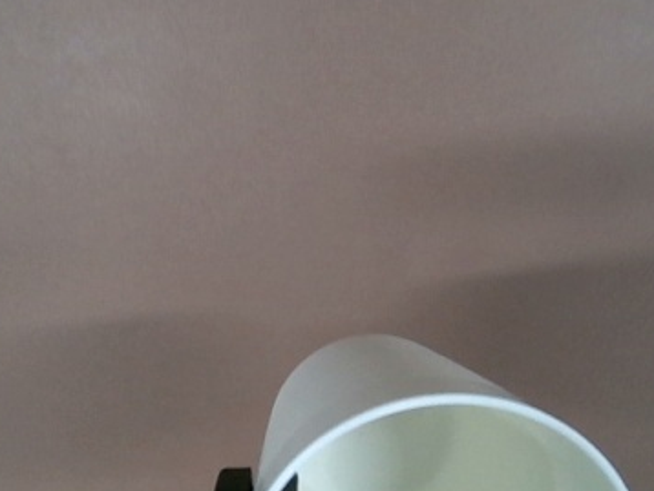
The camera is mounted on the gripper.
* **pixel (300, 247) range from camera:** 0.33 m.
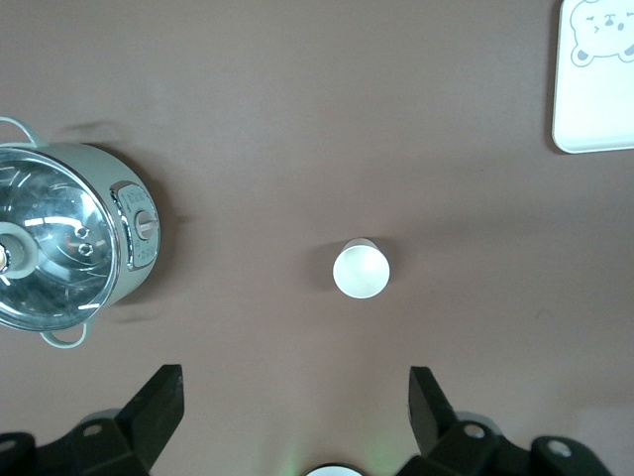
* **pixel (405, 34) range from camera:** 0.53 m.
